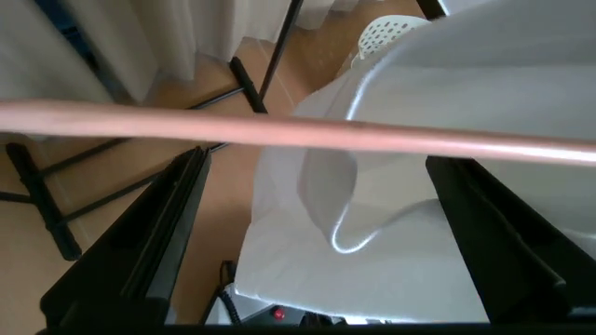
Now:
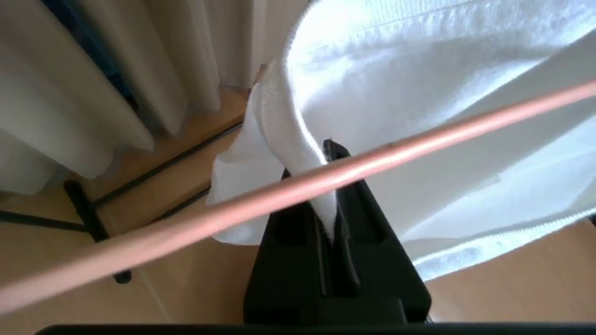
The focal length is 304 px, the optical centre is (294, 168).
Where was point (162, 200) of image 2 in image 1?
[122, 174]
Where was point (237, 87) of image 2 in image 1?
[214, 58]
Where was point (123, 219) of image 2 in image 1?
[76, 190]
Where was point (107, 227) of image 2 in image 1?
[58, 201]
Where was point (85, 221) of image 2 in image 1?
[31, 192]
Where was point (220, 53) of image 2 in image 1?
[197, 17]
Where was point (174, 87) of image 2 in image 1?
[142, 51]
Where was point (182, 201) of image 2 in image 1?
[145, 176]
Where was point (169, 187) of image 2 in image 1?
[132, 160]
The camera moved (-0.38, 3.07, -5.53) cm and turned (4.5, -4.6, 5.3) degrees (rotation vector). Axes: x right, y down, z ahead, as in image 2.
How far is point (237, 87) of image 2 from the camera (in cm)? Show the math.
Same point in image 1: (214, 58)
Lens distortion: small
Without the rotation = (214, 58) rotated by (-4.5, 4.6, -5.3) degrees = (233, 92)
Parallax in y = 92 - 87 = 5 px, too small to triangulate
Estimated depth ≈ 124.5 cm
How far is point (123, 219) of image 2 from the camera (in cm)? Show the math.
Same point in image 1: (76, 190)
Lens distortion: small
Without the rotation = (76, 190) rotated by (-4.5, 4.6, -5.3) degrees = (113, 231)
Parallax in y = 231 - 219 = 12 px
Pixels from centre = 231 - 168 = 63 px
Depth = (focal length × move down - pixels from centre × move ahead) / parallax = (304 × 3.07 - 63 × (-5.53)) / 12 = (933.28 - (-348.39)) / 12 = 1281.67 / 12 = 106.8 cm
